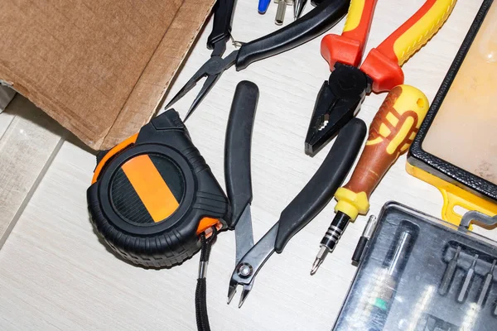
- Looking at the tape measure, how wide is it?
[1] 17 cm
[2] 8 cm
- 2
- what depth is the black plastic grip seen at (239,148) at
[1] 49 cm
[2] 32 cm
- 1
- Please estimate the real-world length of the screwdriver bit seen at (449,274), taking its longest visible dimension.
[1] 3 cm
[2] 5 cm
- 1
